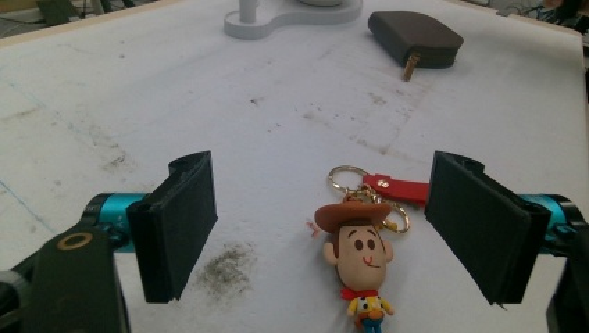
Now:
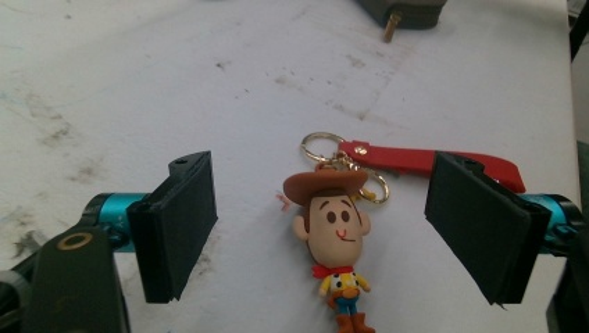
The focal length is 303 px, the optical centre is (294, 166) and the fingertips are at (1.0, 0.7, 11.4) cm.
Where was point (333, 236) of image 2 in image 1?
[360, 262]
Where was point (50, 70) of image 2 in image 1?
[108, 103]
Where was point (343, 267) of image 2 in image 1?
[369, 290]
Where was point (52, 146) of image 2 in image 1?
[111, 172]
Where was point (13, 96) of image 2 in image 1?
[78, 127]
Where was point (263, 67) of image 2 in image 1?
[292, 103]
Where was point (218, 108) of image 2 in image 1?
[253, 141]
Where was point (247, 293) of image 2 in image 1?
[282, 311]
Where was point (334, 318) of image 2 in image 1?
out of view
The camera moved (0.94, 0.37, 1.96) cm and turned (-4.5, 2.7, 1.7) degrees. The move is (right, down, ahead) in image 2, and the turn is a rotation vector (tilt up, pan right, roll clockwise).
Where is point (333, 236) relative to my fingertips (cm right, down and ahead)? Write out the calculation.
In image 1: (360, 262)
Lens distortion: small, but the shift is too small to rely on once the turn is undone
Depth by eye ≈ 12.9 cm
Right of the camera = (x - centre x) * depth / focal length = (333 - 294) * 12.9 / 303 = 1.7 cm
Down from the camera = (y - centre y) * depth / focal length = (236 - 166) * 12.9 / 303 = 3.0 cm
From the fingertips = (right, down, depth) - fingertips = (1.7, 3.0, 12.9) - (1.0, 0.7, 11.4) = (0.7, 2.3, 1.5) cm
If I closed now, would that point be between the fingertips? no
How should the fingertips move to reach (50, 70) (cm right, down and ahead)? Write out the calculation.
In image 1: (108, 103)
Lens distortion: small
With the camera's turn undone = (108, 103) rotated by (4.5, -2.7, -1.7) degrees = (82, 81)
Parallax in x = 82 - 50 = 32 px
Pixels from centre = 82 - 294 = -212 px
Depth = (focal length * move right - pixels from centre * move ahead) / parallax = (303 * 0.94 - (-212) * 1.96) / 32 = (284.82 - (-415.52)) / 32 = 700.34 / 32 = 21.9 cm
Right of the camera ≈ -17.9 cm
Down from the camera ≈ -7.1 cm
From the fingertips = (right, down, depth) - fingertips = (-17.9, -7.1, 21.9) - (1.0, 0.7, 11.4) = (-18.9, -7.8, 10.5) cm
If I closed now, would that point be between the fingertips? no
